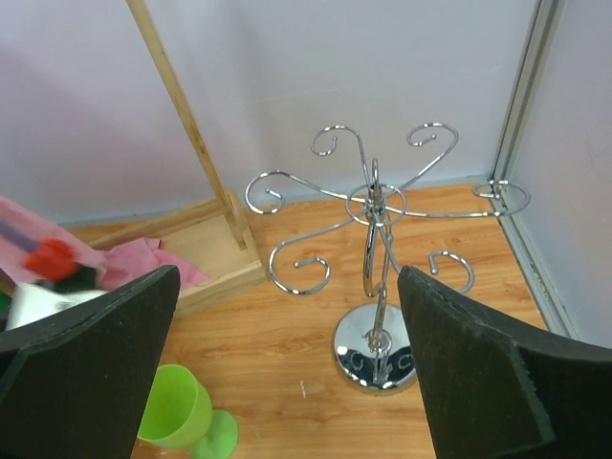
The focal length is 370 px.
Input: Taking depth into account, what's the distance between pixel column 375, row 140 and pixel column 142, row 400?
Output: I get 28.1 inches.
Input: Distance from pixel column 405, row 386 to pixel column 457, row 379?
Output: About 19.6 inches.
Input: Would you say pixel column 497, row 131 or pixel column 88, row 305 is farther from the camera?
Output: The farther one is pixel column 497, row 131.
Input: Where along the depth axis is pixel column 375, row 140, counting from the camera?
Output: Pixel column 375, row 140 sits about 30.0 inches away.
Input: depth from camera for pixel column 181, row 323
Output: Roughly 26.7 inches.
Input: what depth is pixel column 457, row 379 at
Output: Roughly 3.8 inches.
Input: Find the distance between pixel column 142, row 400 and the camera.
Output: Pixel column 142, row 400 sits about 4.6 inches away.
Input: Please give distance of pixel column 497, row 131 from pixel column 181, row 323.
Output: Looks like 28.3 inches.
